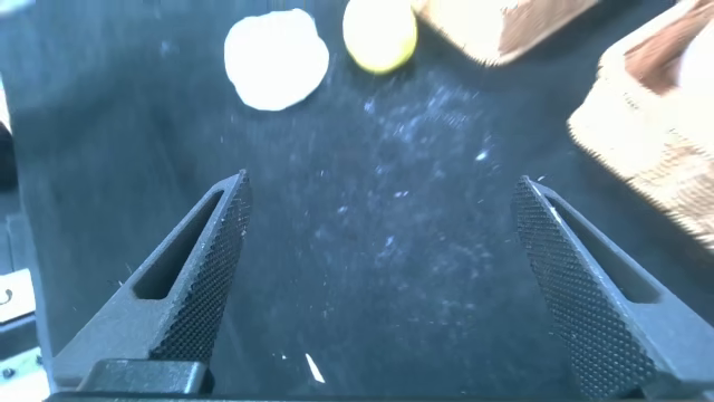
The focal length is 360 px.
Prompt: Seen from the camera, which is farther off, the point at (74,361) or the lid located at (275,59)?
Response: the lid located at (275,59)

Prompt: For my depth test, please say which of the point at (366,200) and the point at (316,77) is the farther object.
Response: the point at (316,77)

Prompt: Which is nearest the camera out of the point at (678,174) and the point at (679,86)?
Response: the point at (678,174)

